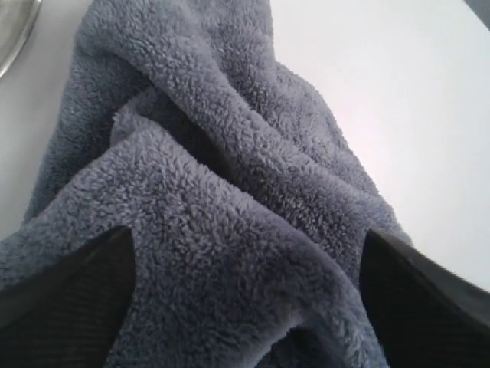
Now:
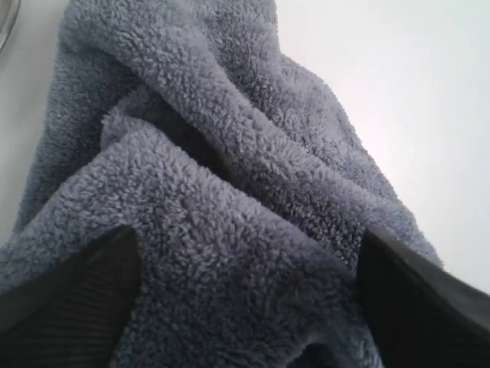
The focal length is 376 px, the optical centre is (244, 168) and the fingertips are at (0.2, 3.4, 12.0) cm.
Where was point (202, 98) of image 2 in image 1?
[206, 100]
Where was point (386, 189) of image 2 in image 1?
[368, 186]
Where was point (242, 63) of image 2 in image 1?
[241, 70]
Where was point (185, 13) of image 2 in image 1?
[192, 24]
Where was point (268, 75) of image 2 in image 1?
[264, 82]
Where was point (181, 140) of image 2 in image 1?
[184, 139]
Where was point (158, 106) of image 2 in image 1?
[165, 106]
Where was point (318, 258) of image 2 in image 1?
[303, 248]
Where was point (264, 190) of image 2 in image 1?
[259, 183]
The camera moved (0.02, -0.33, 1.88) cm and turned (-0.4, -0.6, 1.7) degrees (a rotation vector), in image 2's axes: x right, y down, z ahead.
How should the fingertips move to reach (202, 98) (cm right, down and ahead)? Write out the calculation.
In image 1: (206, 100)
Lens distortion: small
Without the rotation = (206, 100) rotated by (0.4, 0.6, -1.7) degrees = (208, 98)
Disparity in x = 208 - 202 = 6 px, too small to triangulate
Estimated depth ≈ 13.9 cm
Right of the camera = (x - centre x) * depth / focal length = (202 - 244) * 13.9 / 376 = -1.6 cm
Down from the camera = (y - centre y) * depth / focal length = (98 - 168) * 13.9 / 376 = -2.6 cm
From the fingertips = (right, down, depth) - fingertips = (-1.6, -2.6, 13.9) - (0.2, 3.4, 12.0) = (-1.8, -6.0, 1.9) cm
Between the fingers? no
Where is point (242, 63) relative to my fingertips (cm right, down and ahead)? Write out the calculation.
In image 1: (241, 70)
Lens distortion: small
Without the rotation = (241, 70) rotated by (0.4, 0.6, -1.7) degrees = (242, 67)
Disparity in y = 67 - 63 = 4 px, too small to triangulate
Estimated depth ≈ 15.8 cm
Right of the camera = (x - centre x) * depth / focal length = (242 - 244) * 15.8 / 376 = -0.1 cm
Down from the camera = (y - centre y) * depth / focal length = (63 - 168) * 15.8 / 376 = -4.4 cm
From the fingertips = (right, down, depth) - fingertips = (-0.1, -4.4, 15.8) - (0.2, 3.4, 12.0) = (-0.3, -7.8, 3.8) cm
Between the fingers? no
